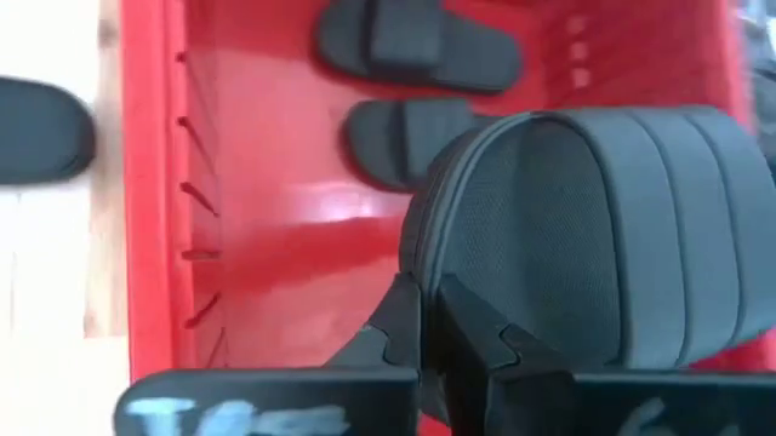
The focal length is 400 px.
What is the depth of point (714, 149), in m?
0.121
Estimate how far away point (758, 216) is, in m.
0.117
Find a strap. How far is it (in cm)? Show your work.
Position in the image: (405, 41)
Endpoints: (371, 35), (441, 35)
Size in pixels = 441 - 371 = 70 px
Physical size ≈ 7.3 cm
Distance = focal length · physical size / size in pixels = 400 · 7.3 / 70 = 41.7 cm
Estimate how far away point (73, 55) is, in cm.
33.5
